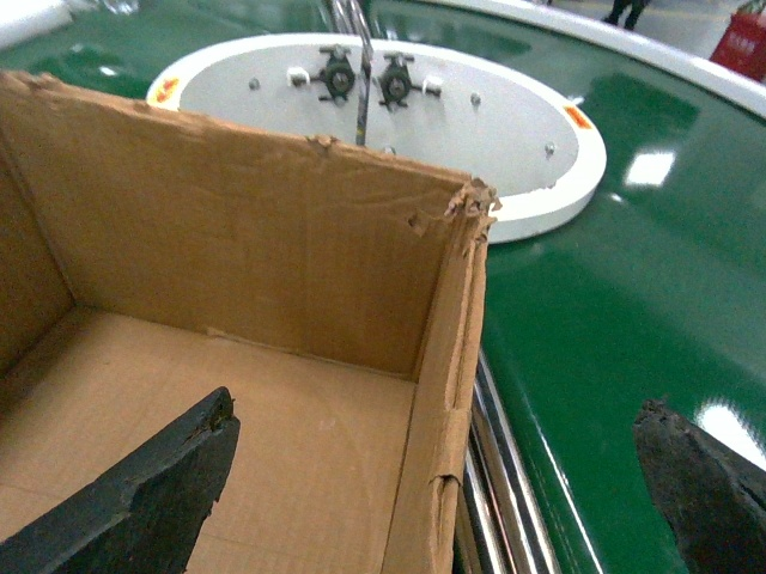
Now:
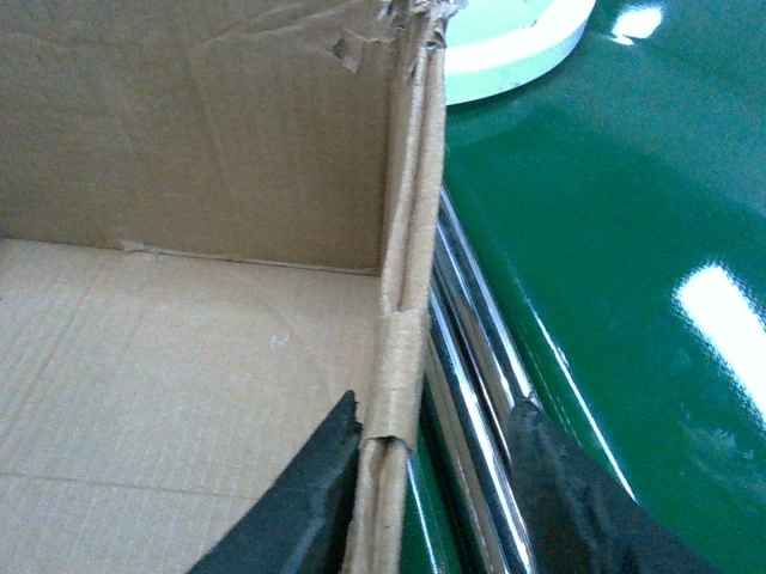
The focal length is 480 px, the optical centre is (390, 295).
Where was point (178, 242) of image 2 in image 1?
[255, 336]
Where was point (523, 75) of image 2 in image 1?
[542, 226]
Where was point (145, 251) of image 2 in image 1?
[224, 337]
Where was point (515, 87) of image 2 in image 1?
[534, 234]
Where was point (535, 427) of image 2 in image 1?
on the gripper
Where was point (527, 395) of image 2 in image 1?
[523, 497]
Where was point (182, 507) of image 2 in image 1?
[235, 553]
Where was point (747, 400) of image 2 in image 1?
hidden
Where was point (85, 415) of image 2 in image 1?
hidden
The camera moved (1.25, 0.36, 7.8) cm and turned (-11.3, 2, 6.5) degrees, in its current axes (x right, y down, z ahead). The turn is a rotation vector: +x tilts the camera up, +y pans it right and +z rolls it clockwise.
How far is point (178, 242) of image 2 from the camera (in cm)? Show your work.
Same point in image 1: (255, 336)
Lens distortion: small
With the camera's turn undone = (255, 336) rotated by (11.3, -2, -6.5) degrees = (237, 257)
Shift in x = 237 − 178 = 59 px
Pixels from centre = 237 − 390 = -153 px
Depth = (focal length × move right − pixels from centre × move ahead) / shift = (480 × 1.25 − (-153) × 7.8) / 59 = (600 − (-1193.4)) / 59 = 1793.4 / 59 = 30.4 cm
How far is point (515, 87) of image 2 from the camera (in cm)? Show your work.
Same point in image 1: (534, 234)
Lens distortion: small
With the camera's turn undone = (534, 234) rotated by (11.3, -2, -6.5) degrees = (509, 119)
Shift in y = 119 − 87 = 32 px
Pixels from centre = 119 − 295 = -176 px
Depth = (focal length × move down − pixels from centre × move ahead) / shift = (480 × 0.36 − (-176) × 7.8) / 32 = (172.8 − (-1372.8)) / 32 = 1545.6 / 32 = 48.3 cm
